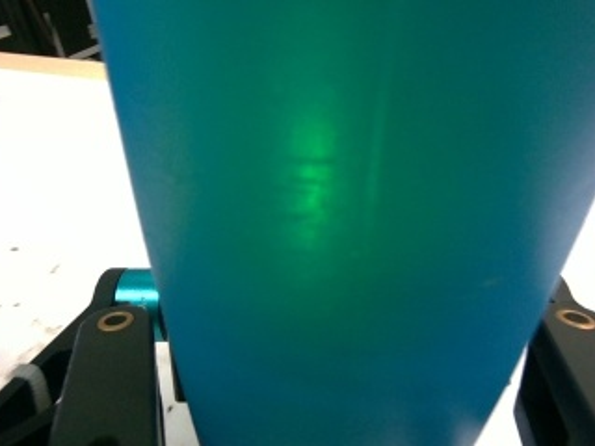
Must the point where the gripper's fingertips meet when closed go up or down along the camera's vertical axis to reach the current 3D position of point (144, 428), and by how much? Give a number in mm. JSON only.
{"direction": "down", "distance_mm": 21}

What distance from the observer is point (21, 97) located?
1.157 feet

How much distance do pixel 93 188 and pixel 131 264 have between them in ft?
0.26

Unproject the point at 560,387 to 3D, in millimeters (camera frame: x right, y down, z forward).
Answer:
(42, 26, 66)

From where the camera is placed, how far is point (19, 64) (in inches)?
17.05

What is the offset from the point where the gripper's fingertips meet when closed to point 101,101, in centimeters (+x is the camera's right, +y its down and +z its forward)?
(-17.5, -11.3, 23.2)

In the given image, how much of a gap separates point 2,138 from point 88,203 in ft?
0.42

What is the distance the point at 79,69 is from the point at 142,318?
1.439 feet

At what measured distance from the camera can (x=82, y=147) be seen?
0.28 m

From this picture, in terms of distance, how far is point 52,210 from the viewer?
0.23m

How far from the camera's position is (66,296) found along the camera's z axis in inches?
7.19

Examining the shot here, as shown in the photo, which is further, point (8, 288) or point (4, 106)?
point (4, 106)

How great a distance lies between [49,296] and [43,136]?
0.17m

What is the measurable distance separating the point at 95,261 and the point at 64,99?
0.740 feet

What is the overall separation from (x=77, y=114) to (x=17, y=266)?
0.18 meters

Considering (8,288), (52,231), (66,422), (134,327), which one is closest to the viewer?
(66,422)

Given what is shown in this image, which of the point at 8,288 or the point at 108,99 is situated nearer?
the point at 8,288

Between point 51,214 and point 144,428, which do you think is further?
point 51,214

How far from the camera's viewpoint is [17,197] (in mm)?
239

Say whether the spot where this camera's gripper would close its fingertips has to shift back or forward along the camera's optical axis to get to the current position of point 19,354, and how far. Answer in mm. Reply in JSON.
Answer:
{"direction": "forward", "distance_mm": 46}

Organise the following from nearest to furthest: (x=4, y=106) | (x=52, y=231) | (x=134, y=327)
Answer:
(x=134, y=327)
(x=52, y=231)
(x=4, y=106)

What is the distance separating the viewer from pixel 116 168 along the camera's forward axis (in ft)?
0.87

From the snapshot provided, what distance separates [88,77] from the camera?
15.56 inches

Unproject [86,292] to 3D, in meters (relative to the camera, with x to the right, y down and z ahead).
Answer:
(-0.099, 0.033, 0.184)

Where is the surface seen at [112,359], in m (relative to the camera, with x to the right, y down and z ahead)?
(-0.030, 0.022, 0.063)

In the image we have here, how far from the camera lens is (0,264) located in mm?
197

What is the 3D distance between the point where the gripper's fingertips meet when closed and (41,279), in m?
0.15
